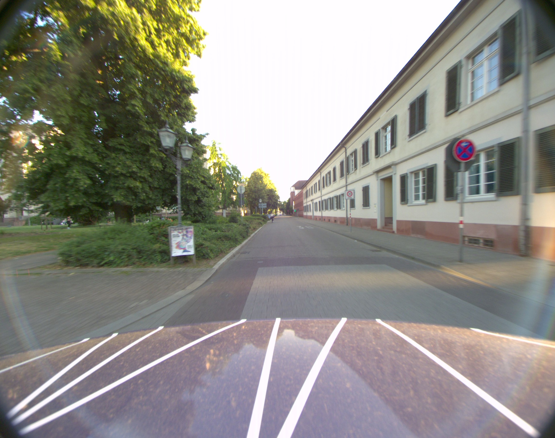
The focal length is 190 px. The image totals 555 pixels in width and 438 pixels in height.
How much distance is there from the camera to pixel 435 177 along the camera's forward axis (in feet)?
27.2

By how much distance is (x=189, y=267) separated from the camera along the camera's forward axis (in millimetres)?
6145

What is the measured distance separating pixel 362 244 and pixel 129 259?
9.71 m

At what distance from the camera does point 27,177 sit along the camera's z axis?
31.1ft

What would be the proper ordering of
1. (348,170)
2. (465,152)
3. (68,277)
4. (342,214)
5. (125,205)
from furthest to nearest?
1. (342,214)
2. (348,170)
3. (125,205)
4. (68,277)
5. (465,152)

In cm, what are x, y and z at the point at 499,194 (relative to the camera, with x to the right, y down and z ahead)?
(665, -79, 586)

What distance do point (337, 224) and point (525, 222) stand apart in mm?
16442

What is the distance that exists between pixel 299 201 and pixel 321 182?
4589 centimetres

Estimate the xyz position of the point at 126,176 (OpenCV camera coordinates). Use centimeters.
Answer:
(-822, -241, 1050)

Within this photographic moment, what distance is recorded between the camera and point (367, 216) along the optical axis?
1494 cm

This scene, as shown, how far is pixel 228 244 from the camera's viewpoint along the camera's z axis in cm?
941

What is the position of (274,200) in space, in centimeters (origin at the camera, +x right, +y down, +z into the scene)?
(-145, -706, 6714)

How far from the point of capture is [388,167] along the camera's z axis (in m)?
11.7

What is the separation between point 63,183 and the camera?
9.57 metres

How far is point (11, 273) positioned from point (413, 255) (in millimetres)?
12866

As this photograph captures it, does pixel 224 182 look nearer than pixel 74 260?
No

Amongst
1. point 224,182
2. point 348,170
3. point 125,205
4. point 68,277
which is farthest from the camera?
point 224,182

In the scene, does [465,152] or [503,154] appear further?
[503,154]

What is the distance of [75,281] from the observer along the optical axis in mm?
5169

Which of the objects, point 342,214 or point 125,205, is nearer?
point 125,205

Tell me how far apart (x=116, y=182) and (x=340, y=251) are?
1212 centimetres

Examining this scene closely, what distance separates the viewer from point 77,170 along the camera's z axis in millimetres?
9434

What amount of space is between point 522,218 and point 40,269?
14.5 m
